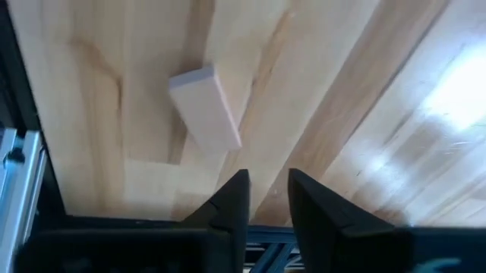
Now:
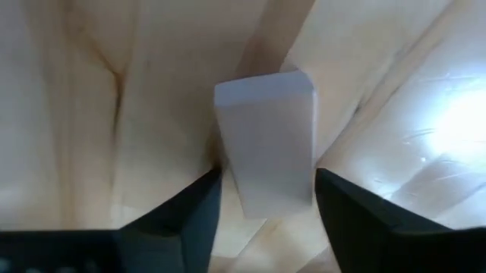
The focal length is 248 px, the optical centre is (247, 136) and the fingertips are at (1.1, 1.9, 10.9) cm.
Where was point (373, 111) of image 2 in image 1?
[263, 83]
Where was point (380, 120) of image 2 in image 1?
[270, 89]
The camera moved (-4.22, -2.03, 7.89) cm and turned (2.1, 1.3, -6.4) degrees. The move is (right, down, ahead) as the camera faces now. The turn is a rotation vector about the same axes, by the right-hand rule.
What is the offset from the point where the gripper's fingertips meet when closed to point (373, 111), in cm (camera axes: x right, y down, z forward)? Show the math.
Same point in image 1: (263, 83)
Lens distortion: small
Corrected for the turn = (263, 83) rotated by (-2.1, -1.3, 6.4) degrees = (263, 94)
Shift in x = 263 - 373 = -110 px
Pixels from centre = 263 - 247 = 16 px
Depth = (focal length * move right - pixels from centre * move ahead) / shift = (248 * (-4.22) - 16 * 7.89) / (-110) = (-1046.56 - 126.24) / (-110) = -1172.8 / (-110) = 10.7 cm
Right of the camera = (x - centre x) * depth / focal length = (373 - 247) * 10.7 / 248 = 5.4 cm
Down from the camera = (y - centre y) * depth / focal length = (111 - 136) * 10.7 / 248 = -1.1 cm
Offset = (right, down, depth) - fingertips = (5.4, -1.1, 10.7) - (1.1, 1.9, 10.9) = (4.3, -3.0, -0.2) cm
Is that point where the fingertips would close? no
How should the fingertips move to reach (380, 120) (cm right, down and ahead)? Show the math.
Same point in image 1: (270, 89)
Lens distortion: small
Corrected for the turn = (270, 89) rotated by (-2.1, -1.3, 6.4) degrees = (269, 101)
Shift in x = 269 - 380 = -111 px
Pixels from centre = 269 - 247 = 22 px
Depth = (focal length * move right - pixels from centre * move ahead) / shift = (248 * (-4.22) - 22 * 7.89) / (-111) = (-1046.56 - 173.58) / (-111) = -1220.14 / (-111) = 11.0 cm
Right of the camera = (x - centre x) * depth / focal length = (380 - 247) * 11.0 / 248 = 5.9 cm
Down from the camera = (y - centre y) * depth / focal length = (120 - 136) * 11.0 / 248 = -0.7 cm
Offset = (right, down, depth) - fingertips = (5.9, -0.7, 11.0) - (1.1, 1.9, 10.9) = (4.8, -2.6, 0.1) cm
Is that point where the fingertips would close? no
